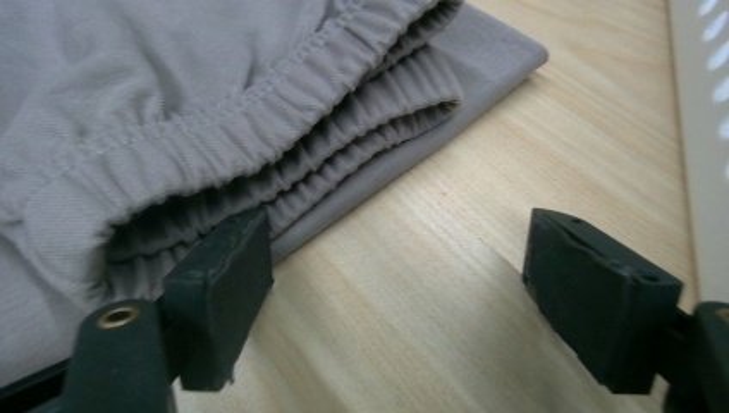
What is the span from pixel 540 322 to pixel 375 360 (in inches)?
1.78

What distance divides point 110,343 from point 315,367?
2.09 inches

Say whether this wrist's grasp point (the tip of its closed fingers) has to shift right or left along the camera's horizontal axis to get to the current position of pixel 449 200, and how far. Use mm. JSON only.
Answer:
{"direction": "right", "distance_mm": 18}

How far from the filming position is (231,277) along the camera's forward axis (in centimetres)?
6.8

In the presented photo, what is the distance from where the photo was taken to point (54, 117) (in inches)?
3.56

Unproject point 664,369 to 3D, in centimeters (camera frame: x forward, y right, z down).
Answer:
(6.1, 4.9, 2.7)

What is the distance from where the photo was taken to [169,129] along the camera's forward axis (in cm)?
9.6

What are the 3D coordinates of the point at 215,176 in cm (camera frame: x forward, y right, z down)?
(9.3, -3.7, -0.7)

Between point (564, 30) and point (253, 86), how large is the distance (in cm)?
13.5

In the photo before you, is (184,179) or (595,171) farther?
(595,171)

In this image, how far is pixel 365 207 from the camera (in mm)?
118

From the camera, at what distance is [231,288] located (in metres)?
0.068

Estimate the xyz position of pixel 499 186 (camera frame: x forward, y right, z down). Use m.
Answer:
(0.121, 0.044, -0.006)

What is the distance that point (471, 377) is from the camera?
3.66 inches

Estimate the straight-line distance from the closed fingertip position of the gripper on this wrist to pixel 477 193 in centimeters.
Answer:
3.0

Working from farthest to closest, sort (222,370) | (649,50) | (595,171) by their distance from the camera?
(649,50) > (595,171) > (222,370)

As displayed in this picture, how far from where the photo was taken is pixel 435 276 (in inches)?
4.18

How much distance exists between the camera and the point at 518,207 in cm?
11.7

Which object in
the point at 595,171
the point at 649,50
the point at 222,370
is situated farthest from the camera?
the point at 649,50

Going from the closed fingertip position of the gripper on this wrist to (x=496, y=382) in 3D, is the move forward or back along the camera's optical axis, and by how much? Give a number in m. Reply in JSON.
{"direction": "back", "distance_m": 0.020}

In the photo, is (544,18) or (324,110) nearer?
(324,110)

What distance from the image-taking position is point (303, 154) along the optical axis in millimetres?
107

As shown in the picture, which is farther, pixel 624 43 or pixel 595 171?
pixel 624 43

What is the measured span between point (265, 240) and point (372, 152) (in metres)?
0.044

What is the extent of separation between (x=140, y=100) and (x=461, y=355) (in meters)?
0.108

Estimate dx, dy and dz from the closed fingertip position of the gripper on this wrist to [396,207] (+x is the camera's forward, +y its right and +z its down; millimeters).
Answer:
(5, 1, -6)
